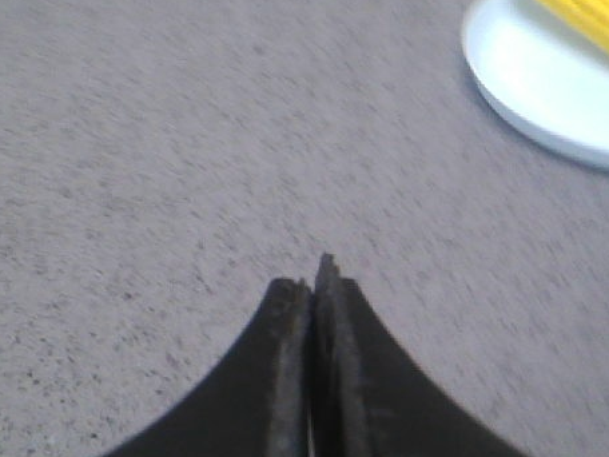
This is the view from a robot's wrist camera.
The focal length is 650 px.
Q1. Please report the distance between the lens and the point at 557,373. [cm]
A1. approx. 26.7 centimetres

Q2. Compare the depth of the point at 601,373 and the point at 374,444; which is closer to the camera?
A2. the point at 374,444

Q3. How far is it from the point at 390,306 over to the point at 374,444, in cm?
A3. approx. 22.4 centimetres

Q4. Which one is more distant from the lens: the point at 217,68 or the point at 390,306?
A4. the point at 217,68

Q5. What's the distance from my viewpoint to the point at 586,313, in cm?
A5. approx. 28.4 centimetres

